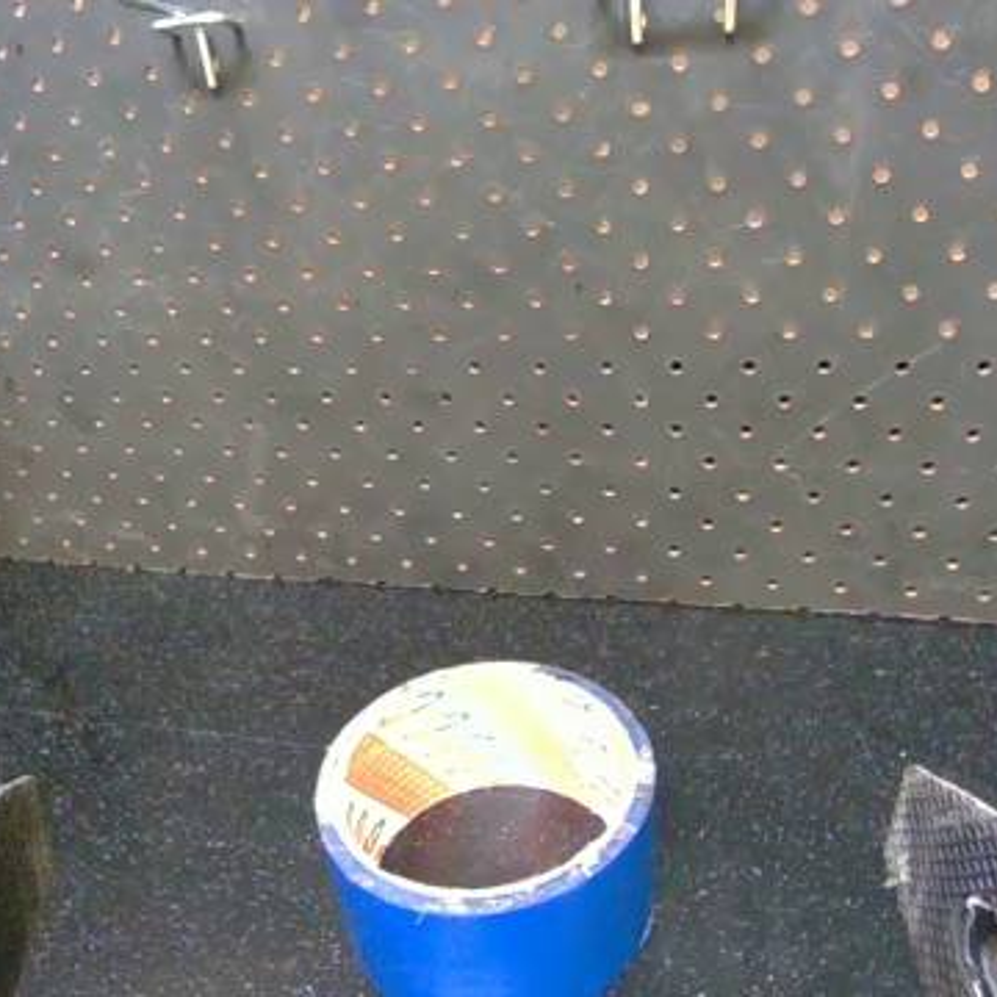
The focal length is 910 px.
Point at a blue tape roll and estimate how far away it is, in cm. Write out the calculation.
Pixel: (538, 937)
Edge pixels: (322, 829), (652, 829)
Apparent span = 652 − 322 = 330 px
Real span ≈ 8.4 cm
Depth = focal length × real span ÷ apparent span = 910 × 8.4 ÷ 330 = 23.2 cm
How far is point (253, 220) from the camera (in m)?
0.366
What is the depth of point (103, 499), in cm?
46.3
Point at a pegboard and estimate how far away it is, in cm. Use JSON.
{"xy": [834, 314], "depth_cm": 32.2}
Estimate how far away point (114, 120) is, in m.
0.360
